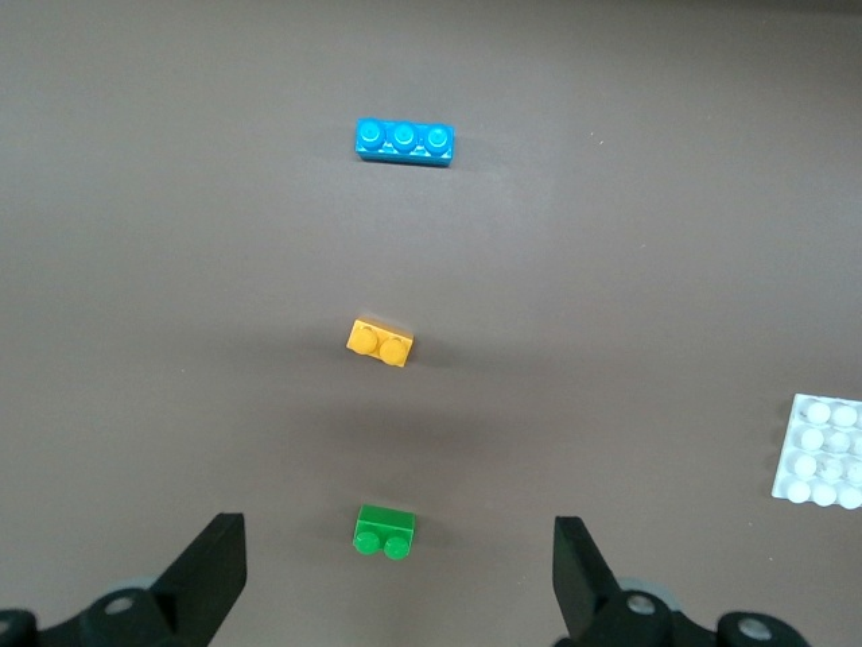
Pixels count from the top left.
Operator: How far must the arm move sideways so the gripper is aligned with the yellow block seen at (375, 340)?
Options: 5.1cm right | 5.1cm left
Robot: 5.1cm left
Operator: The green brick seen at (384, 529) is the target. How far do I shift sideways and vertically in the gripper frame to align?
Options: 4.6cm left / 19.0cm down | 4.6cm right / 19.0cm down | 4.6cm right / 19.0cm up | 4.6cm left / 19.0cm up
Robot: 4.6cm left / 19.0cm down
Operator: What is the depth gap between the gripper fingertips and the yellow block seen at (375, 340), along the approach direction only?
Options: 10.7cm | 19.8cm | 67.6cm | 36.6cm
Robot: 36.6cm
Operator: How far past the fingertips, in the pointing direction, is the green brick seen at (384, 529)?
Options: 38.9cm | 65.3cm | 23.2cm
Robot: 38.9cm
